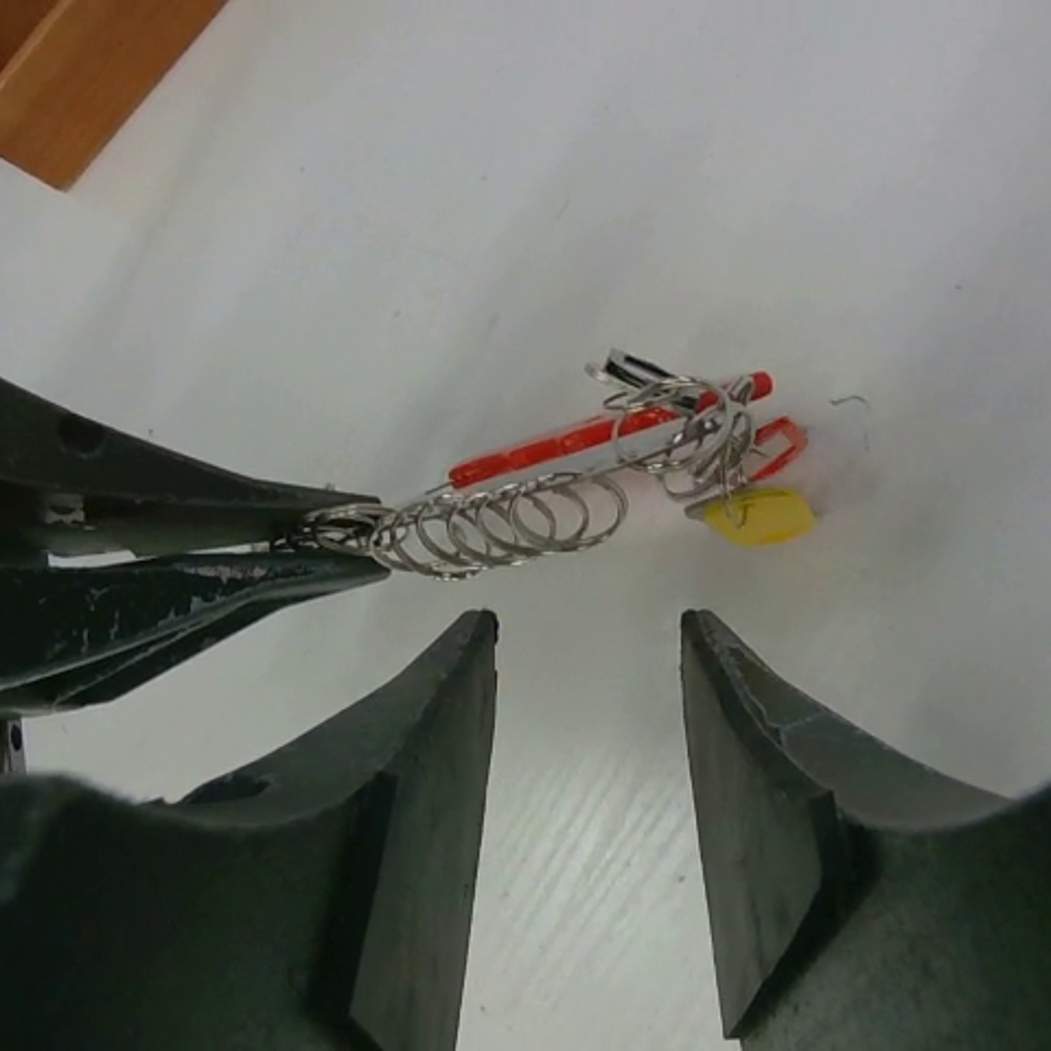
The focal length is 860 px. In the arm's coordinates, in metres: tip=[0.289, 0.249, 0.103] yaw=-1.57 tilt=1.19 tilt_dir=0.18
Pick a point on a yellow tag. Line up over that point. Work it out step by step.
Yellow tag: pixel (763, 515)
Spot straight below the gripper: (732, 671)
Offset right in the image ≈ 0.014 m
Offset up in the image ≈ 0.038 m
Image right, in the arm's axes = (cos(yaw), sin(yaw)) = (cos(-1.57), sin(-1.57)) = (0.001, -1.000)
Image up, in the arm's axes = (-sin(yaw), cos(yaw)) = (1.000, 0.001)
Move = offset right · image right + offset up · image up = 0.014 · (0.001, -1.000) + 0.038 · (1.000, 0.001) = (0.038, -0.014) m
Goal = tip + move = (0.289, 0.249) + (0.038, -0.014) = (0.327, 0.235) m
Distance to move = √(0.038² + (-0.014)²) = 0.040 m
Lined up to begin with (within 0.02 m)? 0.040 ≥ 0.02, so no
